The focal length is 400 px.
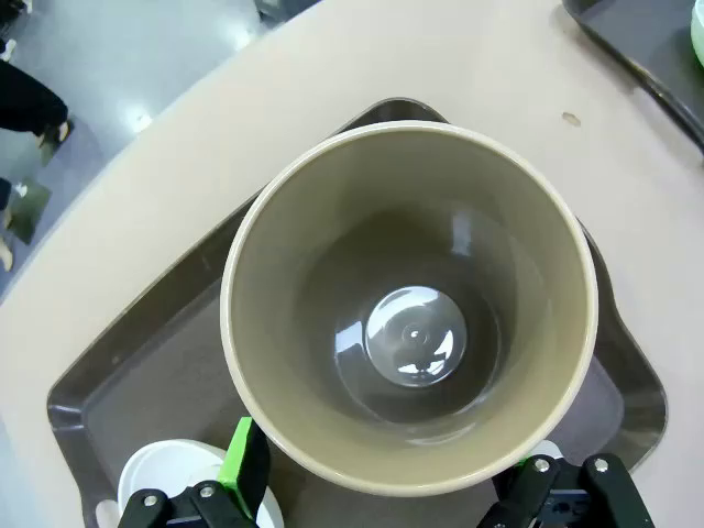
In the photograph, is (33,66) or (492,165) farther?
(33,66)

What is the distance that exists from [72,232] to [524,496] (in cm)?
35.9

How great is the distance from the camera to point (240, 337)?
0.329 feet

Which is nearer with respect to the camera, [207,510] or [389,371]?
[207,510]

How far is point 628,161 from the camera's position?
262 millimetres

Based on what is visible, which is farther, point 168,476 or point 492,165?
point 168,476

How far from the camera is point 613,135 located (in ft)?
0.875

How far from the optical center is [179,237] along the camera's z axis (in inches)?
10.83

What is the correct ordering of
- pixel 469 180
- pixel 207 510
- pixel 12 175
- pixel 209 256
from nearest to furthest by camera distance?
1. pixel 207 510
2. pixel 469 180
3. pixel 209 256
4. pixel 12 175

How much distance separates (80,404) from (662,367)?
454mm

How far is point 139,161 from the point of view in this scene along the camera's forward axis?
0.961ft

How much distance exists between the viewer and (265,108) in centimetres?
29.0

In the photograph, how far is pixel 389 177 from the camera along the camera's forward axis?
0.400 feet

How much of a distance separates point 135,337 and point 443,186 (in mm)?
241

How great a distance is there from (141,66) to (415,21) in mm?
1550

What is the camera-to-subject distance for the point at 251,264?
0.108m

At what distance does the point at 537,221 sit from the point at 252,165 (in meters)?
0.224

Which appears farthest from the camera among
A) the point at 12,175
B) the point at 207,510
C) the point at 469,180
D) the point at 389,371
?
the point at 12,175

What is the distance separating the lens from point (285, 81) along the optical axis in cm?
29.4

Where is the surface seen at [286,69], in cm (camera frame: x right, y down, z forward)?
(-4.9, -16.6, 29.7)

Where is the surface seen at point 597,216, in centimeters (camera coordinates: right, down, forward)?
(18.8, -4.2, 25.5)

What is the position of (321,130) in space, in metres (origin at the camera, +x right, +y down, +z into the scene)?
(-0.018, -0.105, 0.282)

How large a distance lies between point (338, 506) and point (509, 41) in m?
0.389
